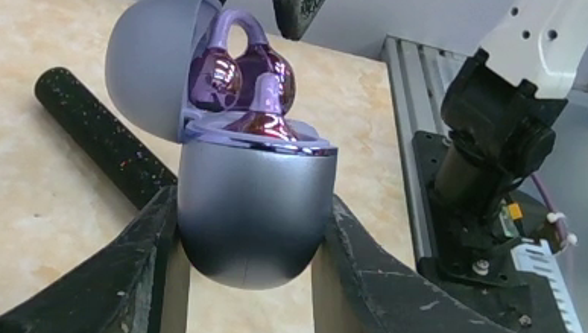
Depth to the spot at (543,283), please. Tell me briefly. 574 mm or so.
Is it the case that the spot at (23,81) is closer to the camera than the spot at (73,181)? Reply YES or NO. NO.
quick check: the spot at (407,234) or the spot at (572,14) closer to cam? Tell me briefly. The spot at (572,14) is closer.
